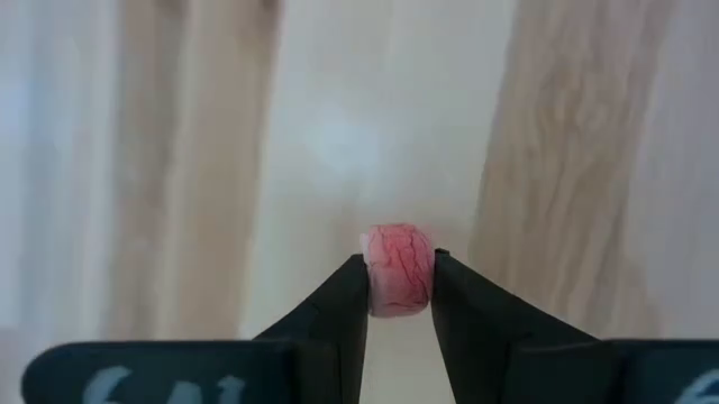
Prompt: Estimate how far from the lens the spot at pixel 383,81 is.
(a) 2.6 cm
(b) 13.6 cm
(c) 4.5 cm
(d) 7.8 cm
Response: (b)

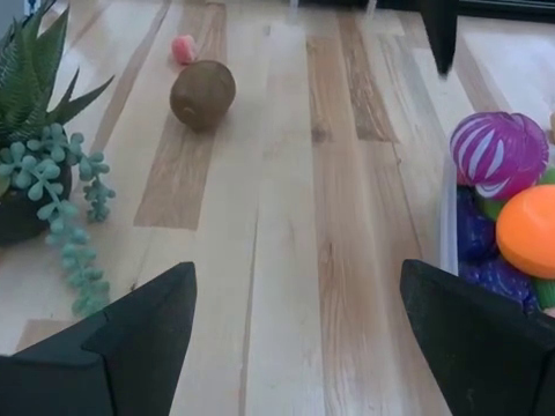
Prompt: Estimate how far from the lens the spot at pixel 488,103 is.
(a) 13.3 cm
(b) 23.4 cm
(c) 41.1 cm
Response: (c)

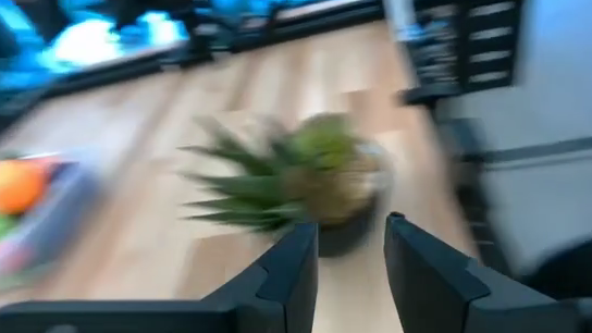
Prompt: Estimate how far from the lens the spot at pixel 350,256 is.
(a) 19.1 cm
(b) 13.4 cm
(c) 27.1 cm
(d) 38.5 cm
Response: (c)

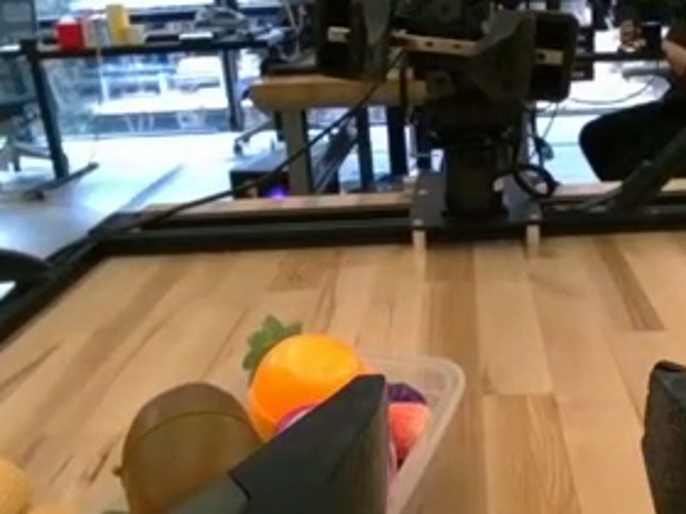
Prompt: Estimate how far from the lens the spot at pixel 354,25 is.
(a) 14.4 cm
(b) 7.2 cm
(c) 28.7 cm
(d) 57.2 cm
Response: (d)

